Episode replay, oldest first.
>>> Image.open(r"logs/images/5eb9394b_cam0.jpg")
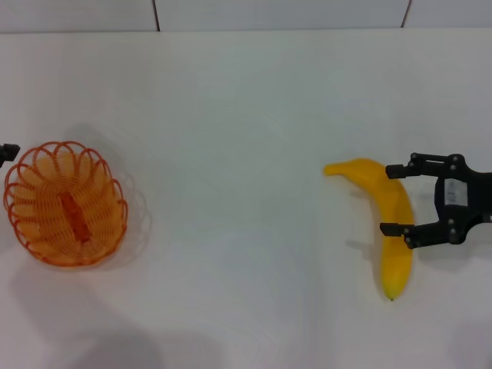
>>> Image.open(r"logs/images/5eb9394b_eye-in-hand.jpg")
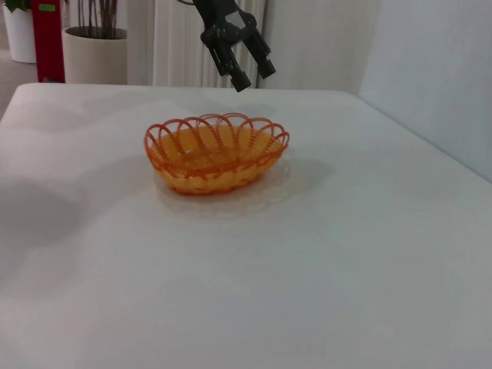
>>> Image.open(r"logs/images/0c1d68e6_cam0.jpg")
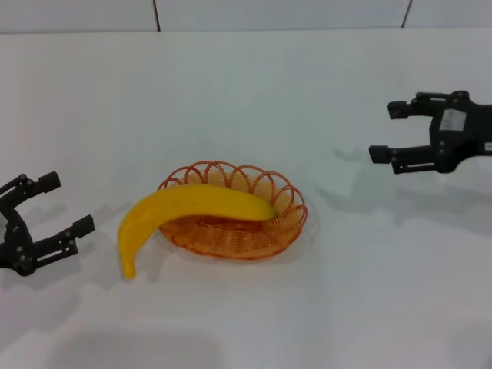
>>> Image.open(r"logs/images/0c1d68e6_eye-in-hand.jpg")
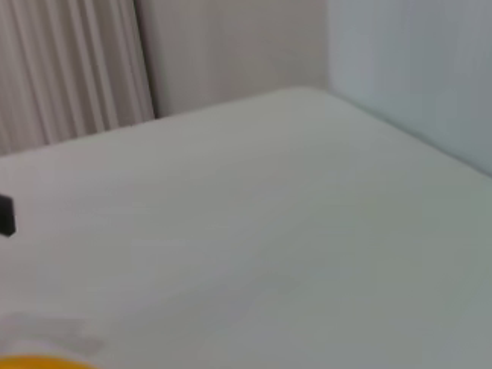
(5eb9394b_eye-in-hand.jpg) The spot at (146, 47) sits 206 centimetres from the camera.
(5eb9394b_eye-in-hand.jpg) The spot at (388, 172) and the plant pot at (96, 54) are 195 centimetres apart.
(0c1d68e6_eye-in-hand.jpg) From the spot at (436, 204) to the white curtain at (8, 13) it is 140 centimetres.
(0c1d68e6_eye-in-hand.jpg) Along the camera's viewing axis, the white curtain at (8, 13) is 189 centimetres out.
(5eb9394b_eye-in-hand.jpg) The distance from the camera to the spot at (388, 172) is 60 centimetres.
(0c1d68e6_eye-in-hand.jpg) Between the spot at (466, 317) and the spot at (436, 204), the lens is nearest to the spot at (466, 317).
